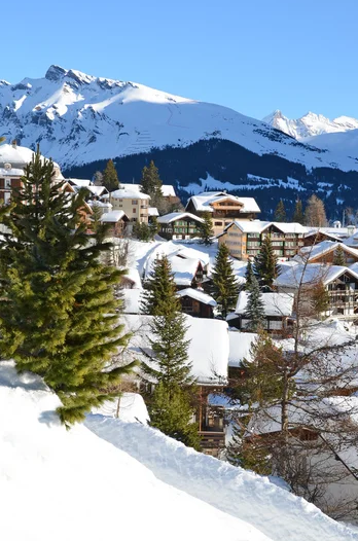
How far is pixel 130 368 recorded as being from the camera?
11.4 metres

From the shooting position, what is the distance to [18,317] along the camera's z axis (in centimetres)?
1065

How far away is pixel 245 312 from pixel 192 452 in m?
35.8

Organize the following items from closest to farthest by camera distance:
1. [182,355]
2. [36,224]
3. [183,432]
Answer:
[36,224] → [183,432] → [182,355]

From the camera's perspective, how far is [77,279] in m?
10.4

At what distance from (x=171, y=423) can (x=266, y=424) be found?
439cm

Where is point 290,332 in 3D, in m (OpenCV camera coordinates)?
(3.97, 2.22, 18.89)

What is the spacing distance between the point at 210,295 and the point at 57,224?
50266mm

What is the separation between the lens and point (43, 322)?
34.6ft

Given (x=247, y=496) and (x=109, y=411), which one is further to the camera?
(x=109, y=411)

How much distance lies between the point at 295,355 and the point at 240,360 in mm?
20394

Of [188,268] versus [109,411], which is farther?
[188,268]

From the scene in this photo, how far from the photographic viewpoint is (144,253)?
251 feet

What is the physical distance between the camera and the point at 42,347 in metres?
10.6

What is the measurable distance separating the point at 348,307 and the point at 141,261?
2695cm

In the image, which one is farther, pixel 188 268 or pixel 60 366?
pixel 188 268

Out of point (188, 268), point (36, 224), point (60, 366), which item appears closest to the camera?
point (60, 366)

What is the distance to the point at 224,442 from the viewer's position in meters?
29.2

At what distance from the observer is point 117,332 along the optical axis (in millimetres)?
11349

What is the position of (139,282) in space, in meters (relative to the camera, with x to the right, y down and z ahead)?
(-4.13, 1.24, 55.49)

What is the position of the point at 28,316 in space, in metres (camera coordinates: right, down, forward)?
(-2.98, 0.91, 10.52)

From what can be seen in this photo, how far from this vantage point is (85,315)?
35.4ft

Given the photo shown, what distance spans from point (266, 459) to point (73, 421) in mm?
11466
